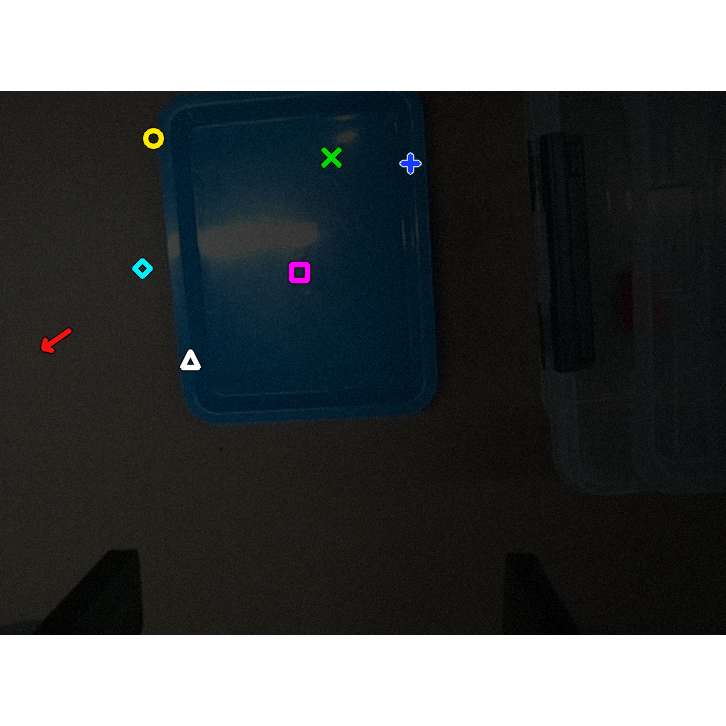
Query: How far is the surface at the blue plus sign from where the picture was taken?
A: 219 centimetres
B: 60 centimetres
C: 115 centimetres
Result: B
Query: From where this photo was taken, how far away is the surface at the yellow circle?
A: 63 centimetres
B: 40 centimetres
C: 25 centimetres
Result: A
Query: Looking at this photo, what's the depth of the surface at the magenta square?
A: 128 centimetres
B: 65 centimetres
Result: B
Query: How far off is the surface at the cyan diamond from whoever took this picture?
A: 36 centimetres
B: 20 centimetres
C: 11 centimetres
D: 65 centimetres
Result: D
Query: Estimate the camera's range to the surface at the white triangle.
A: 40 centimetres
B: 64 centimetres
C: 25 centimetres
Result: B
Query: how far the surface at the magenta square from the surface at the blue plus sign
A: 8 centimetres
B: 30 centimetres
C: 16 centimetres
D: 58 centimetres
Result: C
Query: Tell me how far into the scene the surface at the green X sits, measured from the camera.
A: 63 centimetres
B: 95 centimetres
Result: A
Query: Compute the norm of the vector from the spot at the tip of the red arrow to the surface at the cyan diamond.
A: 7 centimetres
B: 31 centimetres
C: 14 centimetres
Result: C
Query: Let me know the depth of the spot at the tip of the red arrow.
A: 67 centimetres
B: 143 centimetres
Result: A
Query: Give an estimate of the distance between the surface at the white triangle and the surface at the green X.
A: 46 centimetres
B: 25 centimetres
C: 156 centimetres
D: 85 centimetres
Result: B
